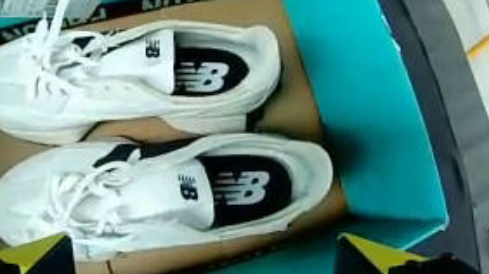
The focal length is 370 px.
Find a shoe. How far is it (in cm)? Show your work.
Location: (123, 196)
Edges: (157, 145), (164, 247)
Size in pixels = sqrt((164 - 157)**2 + (247 - 145)**2) = 102 px
Physical size ~ 7.6 cm
Distance from the camera = focal length * physical size / size in pixels = 370 * 7.6 / 102 = 27.6 cm
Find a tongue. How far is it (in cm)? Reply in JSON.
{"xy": [148, 61], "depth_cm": 27.0}
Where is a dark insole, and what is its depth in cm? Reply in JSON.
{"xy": [252, 184], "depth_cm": 30.8}
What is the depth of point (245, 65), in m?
0.334
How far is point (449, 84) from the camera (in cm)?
43.4
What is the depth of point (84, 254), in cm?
27.4
